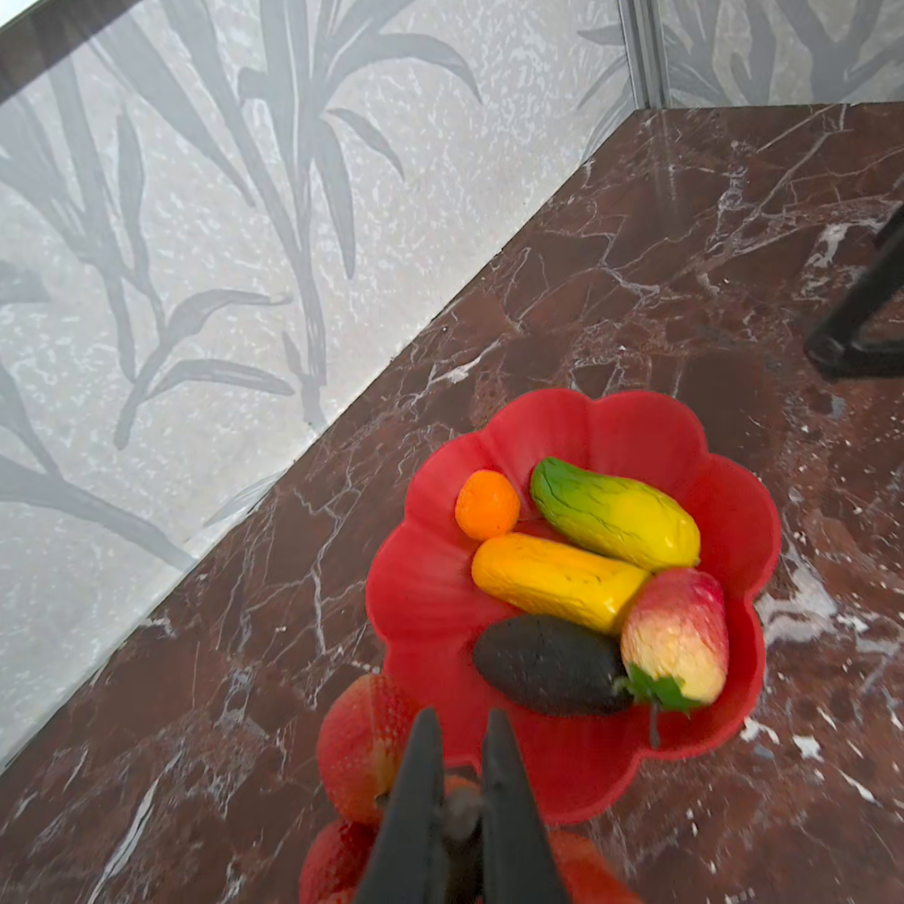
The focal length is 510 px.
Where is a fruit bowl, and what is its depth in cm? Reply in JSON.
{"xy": [633, 435], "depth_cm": 35.7}
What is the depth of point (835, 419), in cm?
33.6
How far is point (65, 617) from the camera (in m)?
0.518
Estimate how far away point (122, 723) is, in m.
0.460
